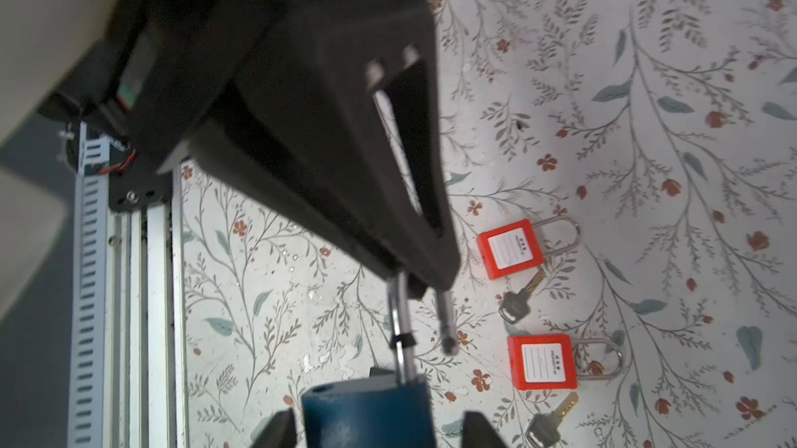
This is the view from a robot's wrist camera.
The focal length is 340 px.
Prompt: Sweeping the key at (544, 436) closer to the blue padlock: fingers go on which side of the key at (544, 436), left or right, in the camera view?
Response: Right

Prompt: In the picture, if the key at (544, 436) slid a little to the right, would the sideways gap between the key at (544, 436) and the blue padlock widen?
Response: Yes

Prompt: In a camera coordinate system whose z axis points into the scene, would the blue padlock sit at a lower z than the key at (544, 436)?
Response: Yes

